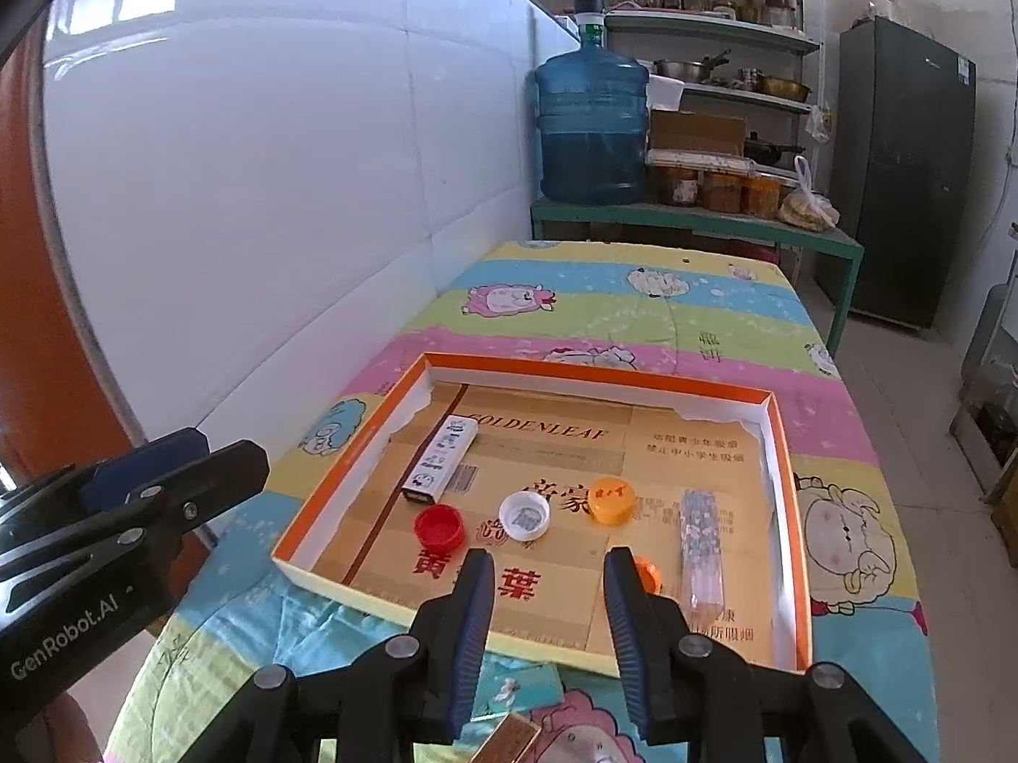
Would the white cap at pixel (525, 516) make it through a 2 centimetres-wide passage? Nope
Can you tell me which is farther away, the white rectangular box at pixel (441, 459) or the small teal card at pixel (518, 691)? Reply in plain English. The white rectangular box is more distant.
Determine the distance from the white rectangular box at pixel (441, 459) to the red cap at pixel (441, 525). (in centimeters) Reply in plain English. ~5.3 centimetres
The orange-rimmed shallow box at pixel (359, 443) or the patterned tube at pixel (701, 542): which one is farther away from the camera? Reply in plain English. My answer is the orange-rimmed shallow box.
